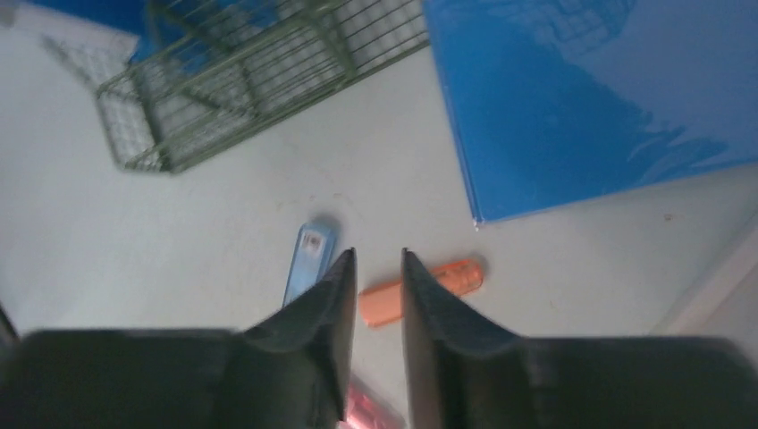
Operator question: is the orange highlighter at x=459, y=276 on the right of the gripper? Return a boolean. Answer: True
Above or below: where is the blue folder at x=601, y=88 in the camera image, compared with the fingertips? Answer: Above
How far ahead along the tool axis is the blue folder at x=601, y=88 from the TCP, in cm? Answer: 12.9
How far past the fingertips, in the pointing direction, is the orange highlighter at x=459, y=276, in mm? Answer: 44
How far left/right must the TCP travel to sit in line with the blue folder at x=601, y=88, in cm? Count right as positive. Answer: 13.8
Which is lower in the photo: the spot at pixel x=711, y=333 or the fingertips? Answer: The spot at pixel x=711, y=333
